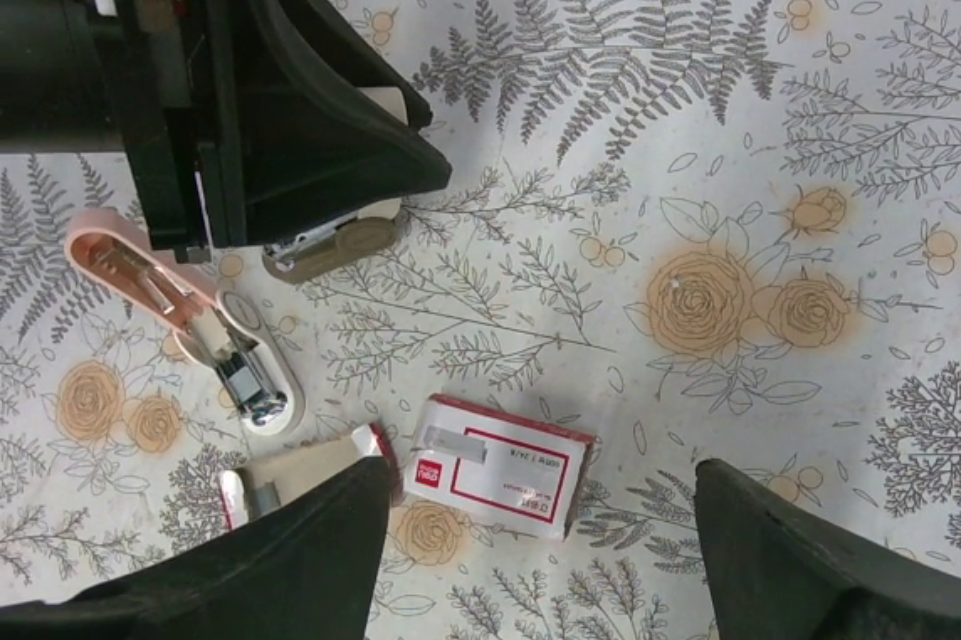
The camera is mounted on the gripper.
Left or right of the claw is the white-and-red staple box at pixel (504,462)? Answer: left
Moving forward 3.2 centimeters along where it's aimed, does the hand stay short of the white-and-red staple box? Answer: yes
